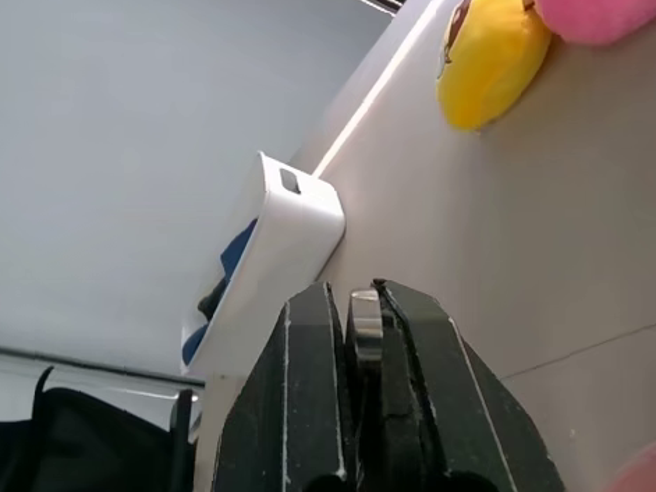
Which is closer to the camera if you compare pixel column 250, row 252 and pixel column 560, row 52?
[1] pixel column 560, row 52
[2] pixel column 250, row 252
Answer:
1
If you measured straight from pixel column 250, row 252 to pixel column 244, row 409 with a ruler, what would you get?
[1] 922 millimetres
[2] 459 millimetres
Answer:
2
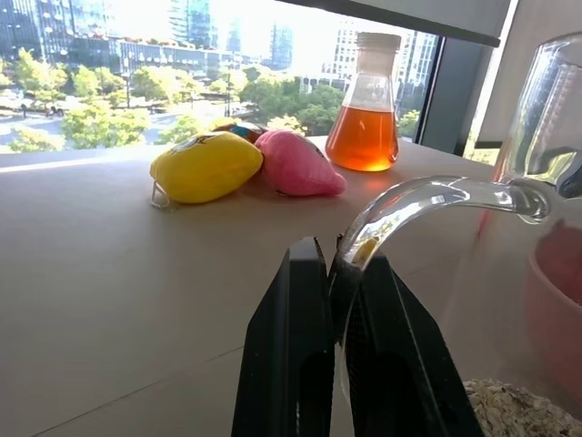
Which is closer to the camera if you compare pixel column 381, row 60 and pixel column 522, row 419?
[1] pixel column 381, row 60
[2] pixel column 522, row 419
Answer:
2
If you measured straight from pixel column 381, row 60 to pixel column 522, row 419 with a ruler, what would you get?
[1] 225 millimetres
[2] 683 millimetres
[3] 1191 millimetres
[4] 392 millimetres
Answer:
4
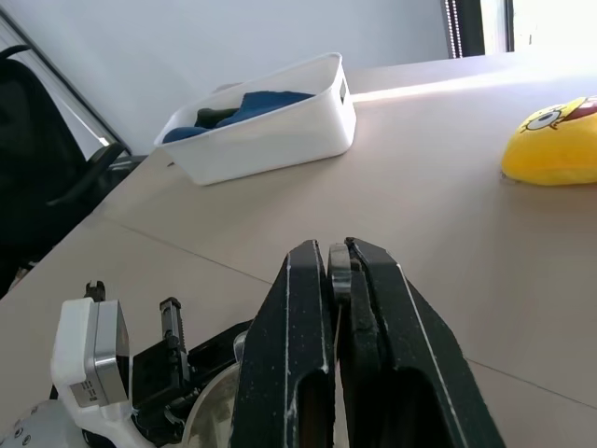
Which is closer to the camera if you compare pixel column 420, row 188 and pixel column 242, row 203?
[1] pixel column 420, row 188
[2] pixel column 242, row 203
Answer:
1
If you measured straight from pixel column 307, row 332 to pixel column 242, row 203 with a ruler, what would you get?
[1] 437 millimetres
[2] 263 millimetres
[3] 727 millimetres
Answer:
1
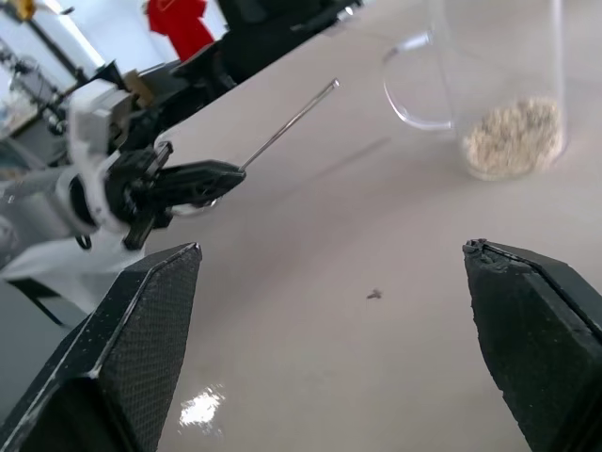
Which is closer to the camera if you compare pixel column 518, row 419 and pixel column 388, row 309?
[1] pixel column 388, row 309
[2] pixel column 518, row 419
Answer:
2
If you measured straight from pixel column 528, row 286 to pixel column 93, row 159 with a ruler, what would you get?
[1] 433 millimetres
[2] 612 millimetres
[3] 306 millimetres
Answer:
3
